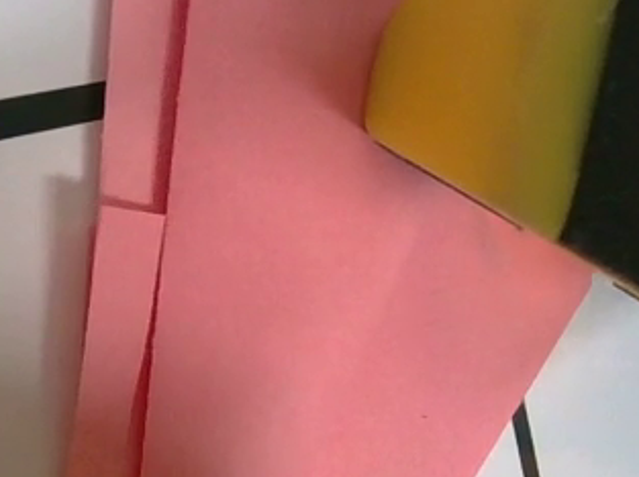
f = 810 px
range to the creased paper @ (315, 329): 10cm.
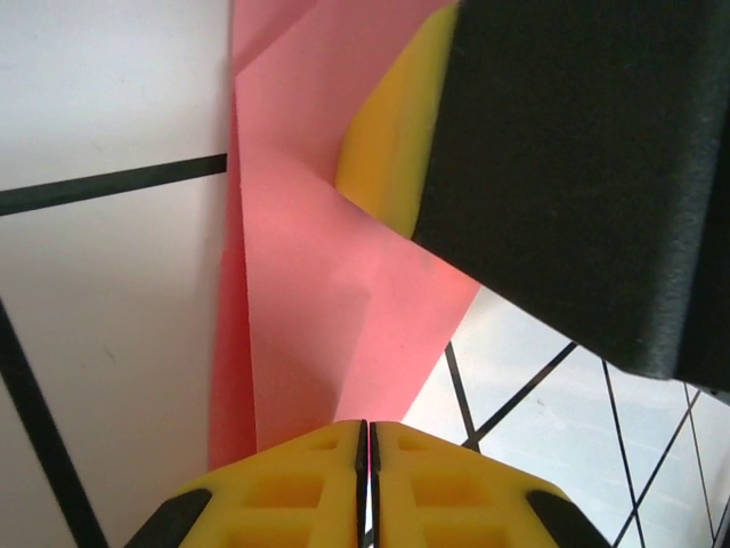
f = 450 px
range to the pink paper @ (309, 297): 11cm.
